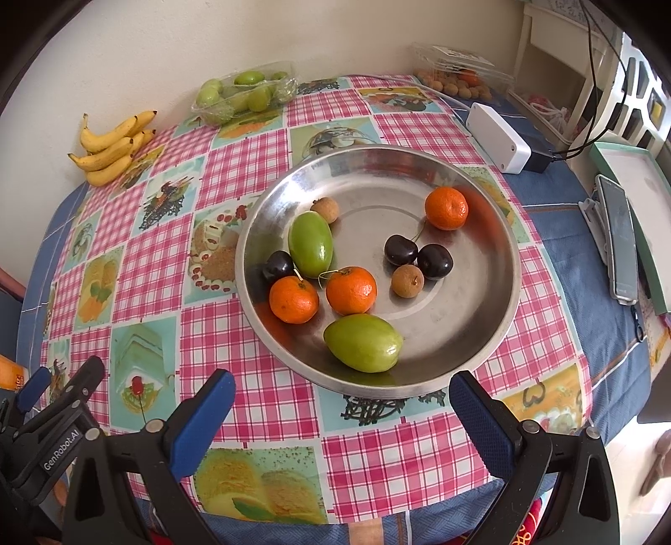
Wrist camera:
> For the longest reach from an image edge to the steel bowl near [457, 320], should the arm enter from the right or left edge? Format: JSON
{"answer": "left"}
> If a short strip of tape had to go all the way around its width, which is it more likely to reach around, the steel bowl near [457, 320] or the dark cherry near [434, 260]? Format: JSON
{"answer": "the dark cherry"}
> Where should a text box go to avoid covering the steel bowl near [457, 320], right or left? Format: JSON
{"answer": "left"}
